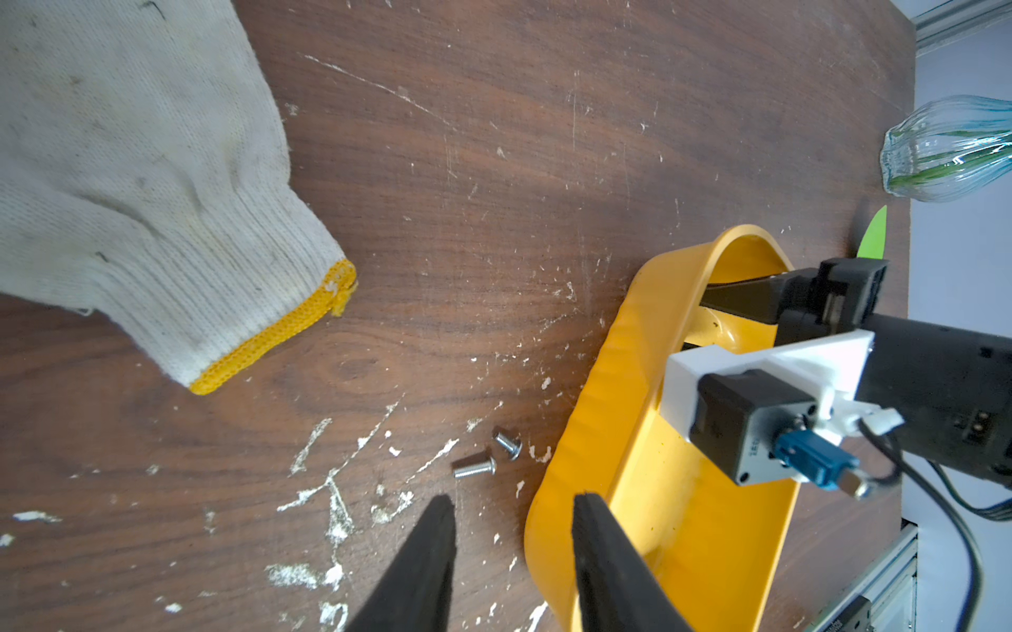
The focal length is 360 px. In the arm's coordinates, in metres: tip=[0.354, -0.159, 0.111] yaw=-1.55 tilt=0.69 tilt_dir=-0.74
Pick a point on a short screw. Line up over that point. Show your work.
Short screw: pixel (486, 466)
Going straight down, the gripper lands at: (414, 419)
Gap right in the image ≈ 0.038 m
Gap up in the image ≈ -0.028 m
Image right, in the arm's axes = (cos(yaw), sin(yaw)) = (cos(-1.55), sin(-1.55)) = (0.021, -1.000)
Image up, in the arm's axes = (-sin(yaw), cos(yaw)) = (1.000, 0.021)
Move = gap right × image right + gap up × image up = 0.038 × (0.021, -1.000) + (-0.028) × (1.000, 0.021) = (-0.027, -0.039) m
Target = tip + move = (0.354, -0.159) + (-0.027, -0.039) = (0.327, -0.198) m
Distance to move = √((-0.027)² + (-0.039)²) = 0.047 m
Lined up to begin with (within 0.02 m)? 0.047 ≥ 0.02, so no
